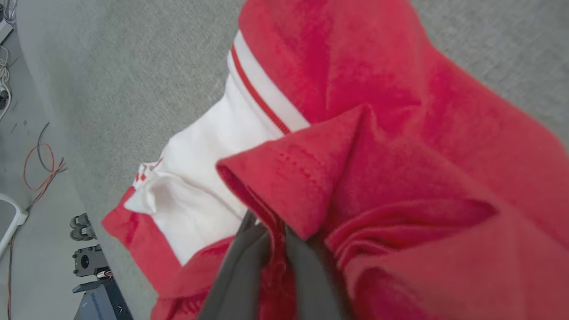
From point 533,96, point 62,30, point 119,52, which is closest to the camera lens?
point 533,96

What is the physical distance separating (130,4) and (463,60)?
0.187 metres

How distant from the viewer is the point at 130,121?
0.149 metres

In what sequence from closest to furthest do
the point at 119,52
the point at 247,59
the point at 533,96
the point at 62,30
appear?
the point at 533,96 → the point at 247,59 → the point at 119,52 → the point at 62,30

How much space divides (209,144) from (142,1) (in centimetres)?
11.0

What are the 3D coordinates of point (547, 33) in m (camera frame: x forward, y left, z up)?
(0.080, -0.081, 0.039)

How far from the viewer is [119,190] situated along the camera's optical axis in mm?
155

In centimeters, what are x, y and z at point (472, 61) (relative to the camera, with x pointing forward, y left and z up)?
(8.6, -6.1, 3.2)

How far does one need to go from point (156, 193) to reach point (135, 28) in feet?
0.348

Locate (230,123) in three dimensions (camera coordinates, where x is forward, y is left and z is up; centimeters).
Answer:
(12.1, 2.6, 1.7)

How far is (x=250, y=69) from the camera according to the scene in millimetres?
118

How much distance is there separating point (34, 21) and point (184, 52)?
22.9cm

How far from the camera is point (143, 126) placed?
143mm

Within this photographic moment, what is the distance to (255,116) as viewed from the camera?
117 millimetres

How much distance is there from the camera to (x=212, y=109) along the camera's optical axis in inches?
4.91

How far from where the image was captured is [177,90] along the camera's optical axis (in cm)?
13.4

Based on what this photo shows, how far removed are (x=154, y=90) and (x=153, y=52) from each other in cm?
2.4

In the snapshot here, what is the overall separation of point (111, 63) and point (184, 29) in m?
0.066

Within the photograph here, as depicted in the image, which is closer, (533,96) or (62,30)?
(533,96)

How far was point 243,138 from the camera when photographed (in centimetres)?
11.8

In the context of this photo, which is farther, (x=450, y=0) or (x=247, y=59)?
(x=247, y=59)

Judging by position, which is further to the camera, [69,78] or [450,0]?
[69,78]

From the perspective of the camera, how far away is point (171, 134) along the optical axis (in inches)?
5.30
